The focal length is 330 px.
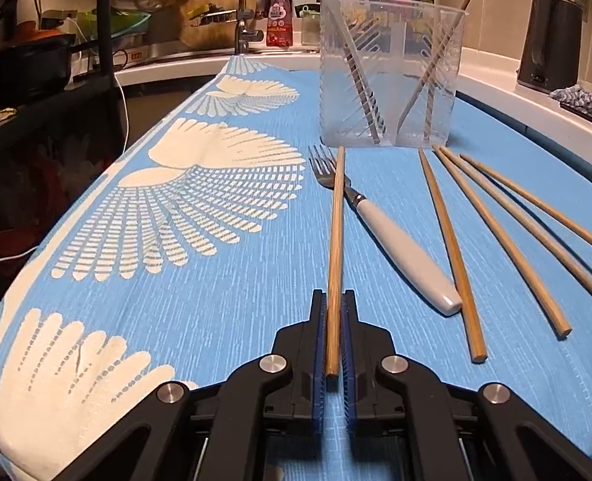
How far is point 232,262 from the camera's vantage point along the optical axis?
177mm

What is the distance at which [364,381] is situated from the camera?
69mm

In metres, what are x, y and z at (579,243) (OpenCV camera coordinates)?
(0.205, 0.007, 0.175)

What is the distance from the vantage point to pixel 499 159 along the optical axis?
11.68 inches

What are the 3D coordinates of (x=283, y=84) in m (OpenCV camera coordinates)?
(-0.028, -0.290, 0.568)

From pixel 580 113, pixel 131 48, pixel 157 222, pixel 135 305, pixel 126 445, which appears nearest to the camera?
pixel 126 445

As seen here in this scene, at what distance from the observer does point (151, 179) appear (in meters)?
0.24

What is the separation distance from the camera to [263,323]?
14.3 centimetres

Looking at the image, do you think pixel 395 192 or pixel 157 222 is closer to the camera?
pixel 157 222

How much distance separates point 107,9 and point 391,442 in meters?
0.92

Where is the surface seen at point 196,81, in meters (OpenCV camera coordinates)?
(-0.254, -0.383, 0.718)

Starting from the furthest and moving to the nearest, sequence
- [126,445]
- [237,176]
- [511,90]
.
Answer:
[511,90], [237,176], [126,445]

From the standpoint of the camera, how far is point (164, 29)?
3.443 feet

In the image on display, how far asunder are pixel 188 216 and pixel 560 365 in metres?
0.23

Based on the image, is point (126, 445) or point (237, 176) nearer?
point (126, 445)

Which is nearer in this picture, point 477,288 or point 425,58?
point 477,288

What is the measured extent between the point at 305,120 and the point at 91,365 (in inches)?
14.00

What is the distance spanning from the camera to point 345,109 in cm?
30.1

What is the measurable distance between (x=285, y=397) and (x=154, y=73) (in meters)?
0.84

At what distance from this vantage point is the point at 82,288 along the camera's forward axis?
0.15m

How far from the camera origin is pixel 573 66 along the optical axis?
1.498 feet

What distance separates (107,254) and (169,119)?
0.25 m

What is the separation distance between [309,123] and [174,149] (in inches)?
6.55
